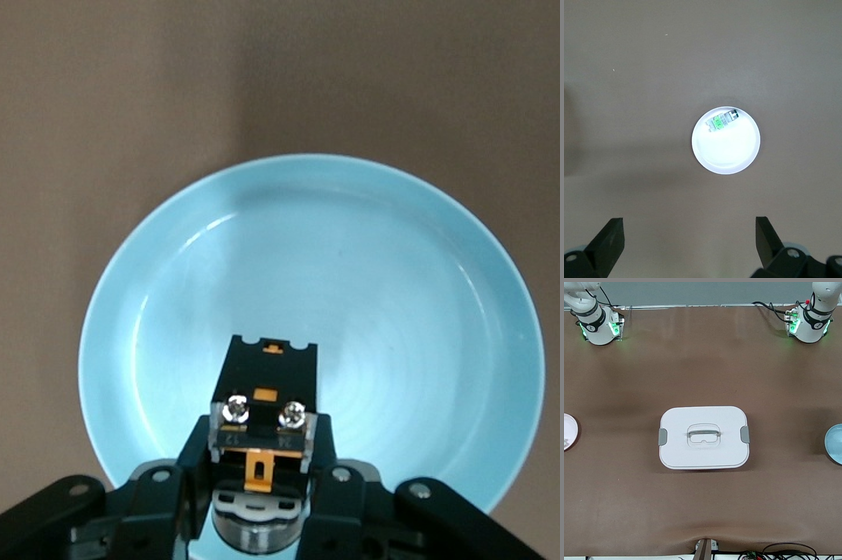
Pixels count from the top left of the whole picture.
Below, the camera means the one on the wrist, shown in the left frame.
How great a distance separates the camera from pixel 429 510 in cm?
10.0

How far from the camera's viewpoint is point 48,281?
19.5 cm

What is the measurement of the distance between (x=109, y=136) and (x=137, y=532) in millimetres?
147

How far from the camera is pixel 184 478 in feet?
0.385

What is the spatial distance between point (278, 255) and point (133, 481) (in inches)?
3.82

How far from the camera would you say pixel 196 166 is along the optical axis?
0.182 meters

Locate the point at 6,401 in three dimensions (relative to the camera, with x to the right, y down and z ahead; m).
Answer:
(-0.125, 0.055, 0.207)

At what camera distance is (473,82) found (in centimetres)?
17.2

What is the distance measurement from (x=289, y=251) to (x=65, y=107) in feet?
0.345

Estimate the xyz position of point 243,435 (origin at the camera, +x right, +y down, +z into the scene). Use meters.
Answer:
(-0.010, 0.042, 0.122)

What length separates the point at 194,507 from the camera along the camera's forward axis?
0.407ft

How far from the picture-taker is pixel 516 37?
0.550 ft

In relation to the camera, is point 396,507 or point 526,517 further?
point 526,517

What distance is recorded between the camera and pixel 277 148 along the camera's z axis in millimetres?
180

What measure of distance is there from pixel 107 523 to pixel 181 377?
0.300 feet

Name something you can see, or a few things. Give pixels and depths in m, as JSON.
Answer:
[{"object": "orange switch", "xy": [265, 402], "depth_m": 0.122}, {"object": "blue plate", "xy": [439, 293], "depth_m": 0.184}]

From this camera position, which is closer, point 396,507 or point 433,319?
point 396,507

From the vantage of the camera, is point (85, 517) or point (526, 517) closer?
point (85, 517)
